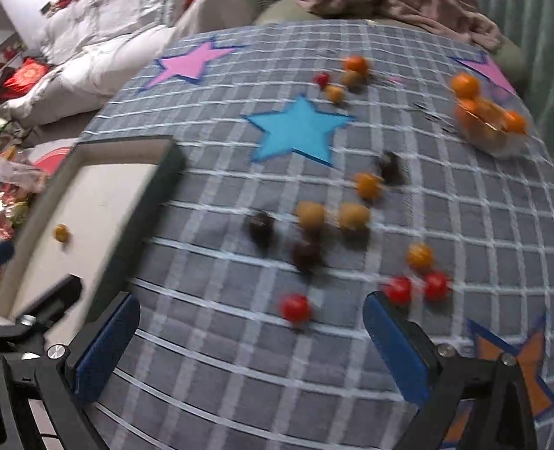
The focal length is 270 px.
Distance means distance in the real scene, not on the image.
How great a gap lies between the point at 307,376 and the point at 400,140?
23.7 centimetres

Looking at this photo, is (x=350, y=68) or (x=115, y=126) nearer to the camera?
(x=350, y=68)

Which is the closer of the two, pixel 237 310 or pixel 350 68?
pixel 237 310

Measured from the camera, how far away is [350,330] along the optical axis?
17.1 cm

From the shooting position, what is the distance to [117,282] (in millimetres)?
199

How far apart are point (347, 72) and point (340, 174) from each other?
16.0 centimetres

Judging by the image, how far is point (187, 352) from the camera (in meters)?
0.177

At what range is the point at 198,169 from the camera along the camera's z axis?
27.0 centimetres

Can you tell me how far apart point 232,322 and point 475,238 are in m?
0.216

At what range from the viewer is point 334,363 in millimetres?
161

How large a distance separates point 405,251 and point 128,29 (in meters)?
1.952

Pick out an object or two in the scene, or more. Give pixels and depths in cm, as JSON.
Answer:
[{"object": "red fruit", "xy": [295, 307], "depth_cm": 17.2}]

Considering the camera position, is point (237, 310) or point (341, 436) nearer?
point (341, 436)

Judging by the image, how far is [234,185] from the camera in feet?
0.821

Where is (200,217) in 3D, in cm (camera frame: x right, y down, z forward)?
(-7.0, -0.7, 23.7)

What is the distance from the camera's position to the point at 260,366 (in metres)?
0.167

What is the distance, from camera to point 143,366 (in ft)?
0.568

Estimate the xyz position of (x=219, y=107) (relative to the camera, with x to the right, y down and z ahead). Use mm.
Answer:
(-74, -156, 323)
